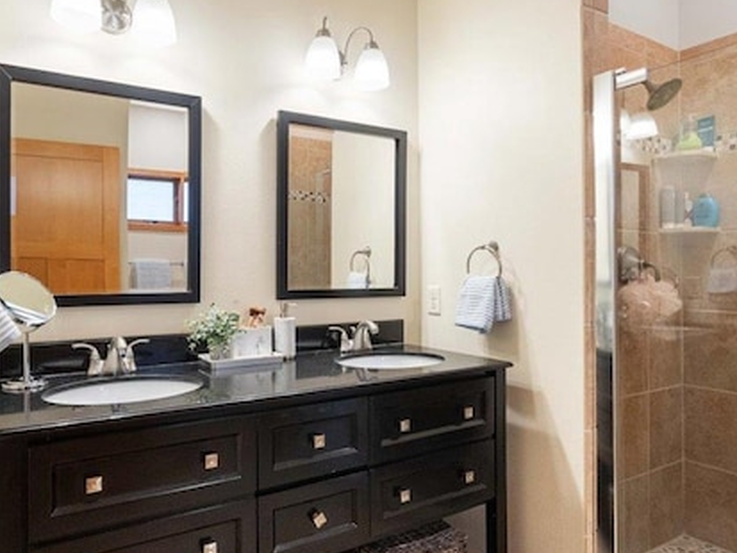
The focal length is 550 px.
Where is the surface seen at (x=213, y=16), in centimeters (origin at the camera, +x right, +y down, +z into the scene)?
(-56, -93, 191)

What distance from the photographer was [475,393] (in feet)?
6.17

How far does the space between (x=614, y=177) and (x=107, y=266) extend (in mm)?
1649

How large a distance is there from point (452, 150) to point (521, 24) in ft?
1.70

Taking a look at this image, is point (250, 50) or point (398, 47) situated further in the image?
point (398, 47)

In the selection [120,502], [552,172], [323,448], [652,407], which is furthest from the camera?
[652,407]

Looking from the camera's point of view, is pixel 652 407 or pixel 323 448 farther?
pixel 652 407

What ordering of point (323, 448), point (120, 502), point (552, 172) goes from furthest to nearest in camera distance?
1. point (552, 172)
2. point (323, 448)
3. point (120, 502)

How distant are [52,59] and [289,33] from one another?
0.87 metres

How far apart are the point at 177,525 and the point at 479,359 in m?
1.16

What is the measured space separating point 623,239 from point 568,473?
2.59 ft

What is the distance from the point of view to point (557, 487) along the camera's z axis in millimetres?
1937

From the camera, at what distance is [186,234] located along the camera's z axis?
72.4 inches

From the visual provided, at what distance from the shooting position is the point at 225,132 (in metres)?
1.94

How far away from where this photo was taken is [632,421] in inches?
84.5

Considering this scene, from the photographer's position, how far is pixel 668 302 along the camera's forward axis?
2.21m

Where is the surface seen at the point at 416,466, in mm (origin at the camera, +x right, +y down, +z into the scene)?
(140, 581, 1716)

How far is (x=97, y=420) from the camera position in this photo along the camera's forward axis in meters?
1.16

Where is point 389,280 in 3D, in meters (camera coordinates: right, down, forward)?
(0.08, 0.02, 2.37)

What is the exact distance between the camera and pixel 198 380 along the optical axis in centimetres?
160

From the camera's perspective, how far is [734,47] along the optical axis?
2086 millimetres

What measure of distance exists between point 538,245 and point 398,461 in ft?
2.88

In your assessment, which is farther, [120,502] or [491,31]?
[491,31]
